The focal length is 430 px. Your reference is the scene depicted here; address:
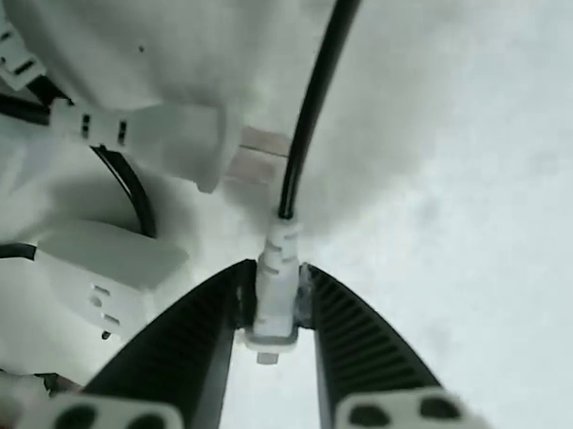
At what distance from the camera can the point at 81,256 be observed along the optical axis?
0.128m

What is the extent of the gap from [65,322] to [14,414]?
82mm

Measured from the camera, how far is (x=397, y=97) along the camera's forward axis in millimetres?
99

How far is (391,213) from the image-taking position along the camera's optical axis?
0.118 metres

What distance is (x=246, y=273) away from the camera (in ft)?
0.403

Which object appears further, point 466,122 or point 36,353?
point 36,353

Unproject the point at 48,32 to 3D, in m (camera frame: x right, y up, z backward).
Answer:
(-0.060, 0.046, -0.110)

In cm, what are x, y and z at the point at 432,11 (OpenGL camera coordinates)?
(3.0, 4.1, -8.8)

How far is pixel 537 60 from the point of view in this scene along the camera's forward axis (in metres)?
0.088

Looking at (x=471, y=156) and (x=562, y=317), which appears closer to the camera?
(x=471, y=156)

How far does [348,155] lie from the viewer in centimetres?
11.1

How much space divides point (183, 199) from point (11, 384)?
17.1 cm

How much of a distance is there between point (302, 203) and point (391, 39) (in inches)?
1.95

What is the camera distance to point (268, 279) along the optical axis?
0.364 ft

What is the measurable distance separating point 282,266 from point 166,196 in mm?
48

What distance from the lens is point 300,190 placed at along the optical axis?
0.395 ft

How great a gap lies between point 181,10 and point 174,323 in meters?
0.072

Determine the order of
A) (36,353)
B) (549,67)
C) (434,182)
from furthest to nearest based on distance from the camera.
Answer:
(36,353), (434,182), (549,67)

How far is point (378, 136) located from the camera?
10.6cm

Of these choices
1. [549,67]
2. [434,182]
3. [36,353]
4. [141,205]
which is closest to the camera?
[549,67]

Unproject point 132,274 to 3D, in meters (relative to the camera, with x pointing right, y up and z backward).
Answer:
(-0.043, -0.017, -0.122)

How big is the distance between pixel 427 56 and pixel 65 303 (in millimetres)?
130

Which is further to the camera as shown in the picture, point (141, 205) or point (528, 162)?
point (141, 205)
